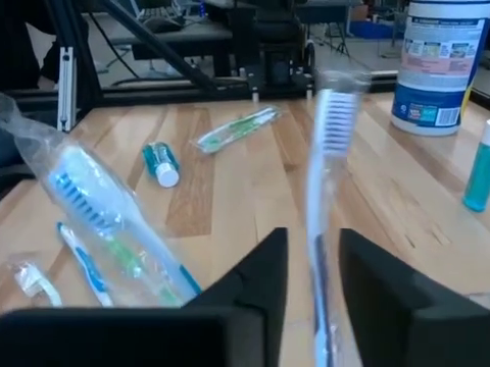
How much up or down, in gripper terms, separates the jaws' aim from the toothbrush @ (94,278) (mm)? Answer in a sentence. On the wrist cam picture, the toothbrush @ (94,278) is away from where the fingers aim, vertically, by 108 mm down.
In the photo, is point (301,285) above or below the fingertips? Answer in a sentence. In the photo, point (301,285) is below the fingertips.
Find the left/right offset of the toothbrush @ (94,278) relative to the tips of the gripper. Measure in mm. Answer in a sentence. Measured sideways from the fingers, the position of the toothbrush @ (94,278) is 161 mm to the left.
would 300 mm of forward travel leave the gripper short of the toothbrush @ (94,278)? Nope
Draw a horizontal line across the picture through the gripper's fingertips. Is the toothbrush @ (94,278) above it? Nope.
